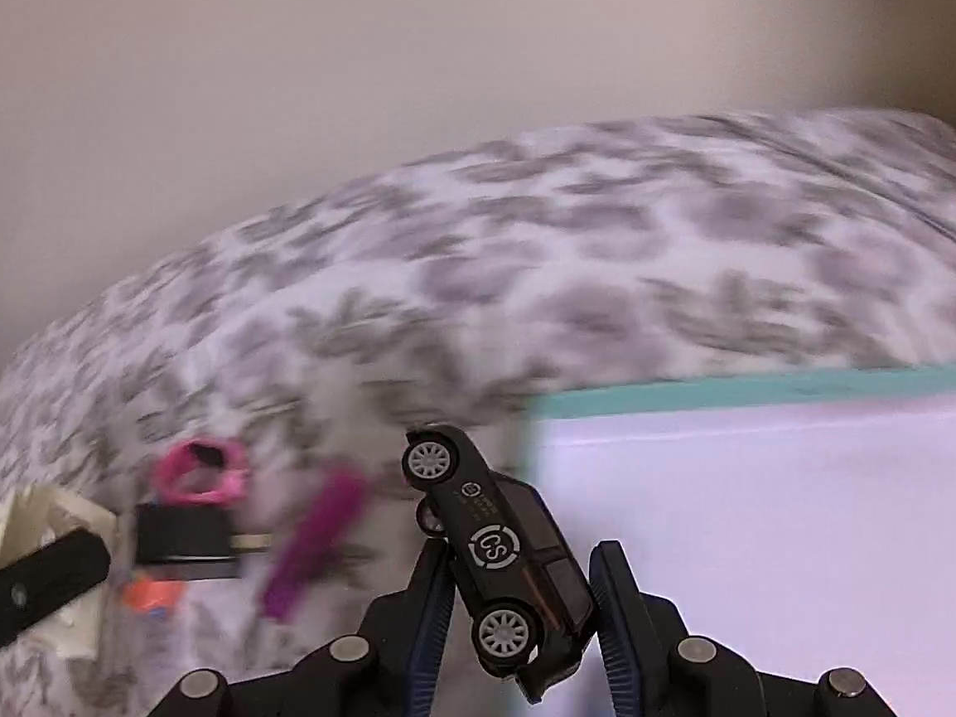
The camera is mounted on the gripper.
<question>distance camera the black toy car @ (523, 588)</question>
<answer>9.9 centimeters or so.</answer>
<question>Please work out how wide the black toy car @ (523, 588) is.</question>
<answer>Roughly 2.5 centimeters.</answer>
